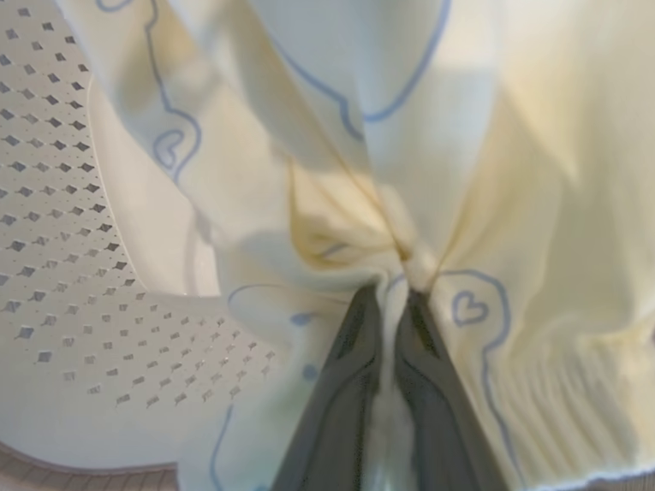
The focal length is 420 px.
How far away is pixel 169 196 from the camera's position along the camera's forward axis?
277 millimetres

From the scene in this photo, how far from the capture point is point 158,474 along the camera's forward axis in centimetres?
17.1

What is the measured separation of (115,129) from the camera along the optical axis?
0.873 feet

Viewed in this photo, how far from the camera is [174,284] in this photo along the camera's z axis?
0.927 ft

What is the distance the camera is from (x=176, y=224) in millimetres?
280
